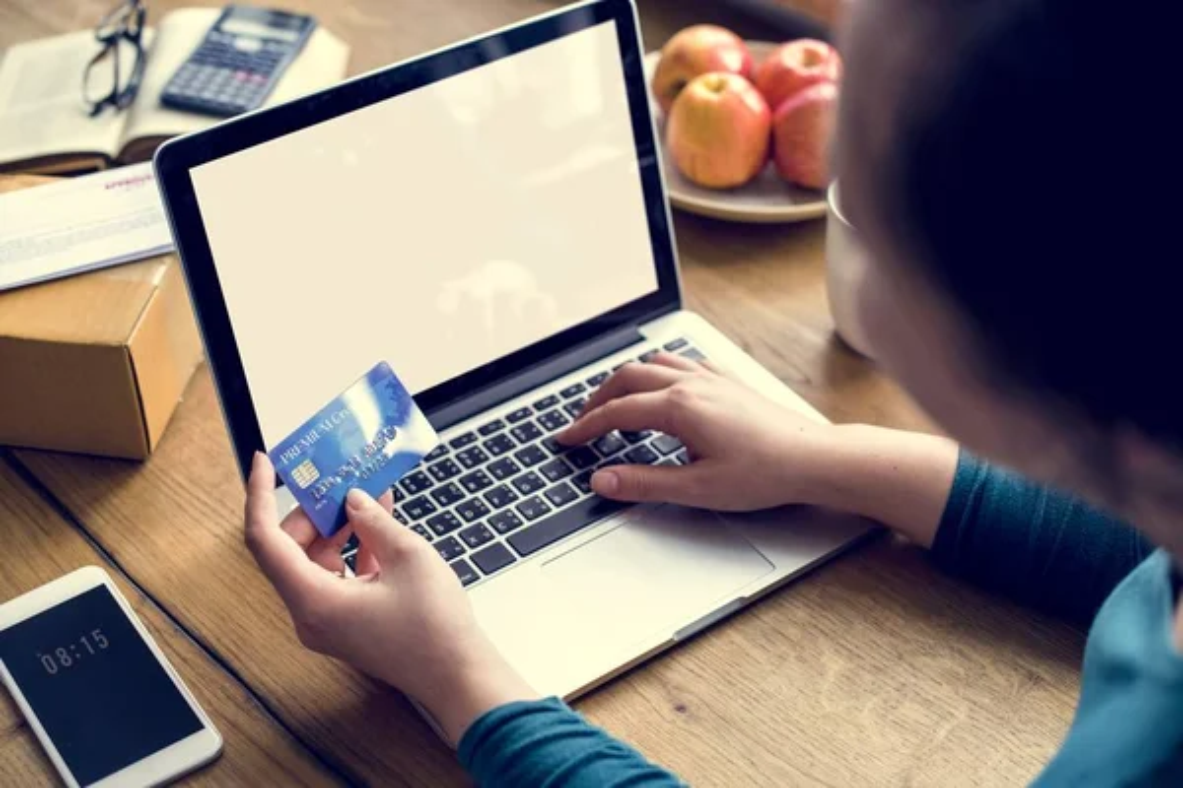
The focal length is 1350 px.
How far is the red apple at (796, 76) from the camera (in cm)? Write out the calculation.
Edge pixels: (756, 86), (836, 51)
True size ≈ 7.8 cm
Size in pixels = √((836 − 756)² + (86 − 51)²) = 87 px
Depth = focal length × true size ÷ size in pixels = 1350 × 7.8 ÷ 87 = 121.0 cm
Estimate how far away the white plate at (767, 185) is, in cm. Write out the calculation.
Edge pixels: (750, 39), (750, 223)
True size ≈ 16.1 cm
Size in pixels = 223 − 39 = 184 px
Depth = focal length × true size ÷ size in pixels = 1350 × 16.1 ÷ 184 = 118.1 cm
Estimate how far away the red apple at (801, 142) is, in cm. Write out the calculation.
Edge pixels: (822, 81), (812, 190)
True size ≈ 9.4 cm
Size in pixels = √((822 − 812)² + (190 − 81)²) = 109 px
Depth = focal length × true size ÷ size in pixels = 1350 × 9.4 ÷ 109 = 116.4 cm
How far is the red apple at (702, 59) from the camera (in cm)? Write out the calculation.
Edge pixels: (651, 84), (747, 47)
True size ≈ 9.5 cm
Size in pixels = √((747 − 651)² + (84 − 47)²) = 103 px
Depth = focal length × true size ÷ size in pixels = 1350 × 9.5 ÷ 103 = 124.5 cm
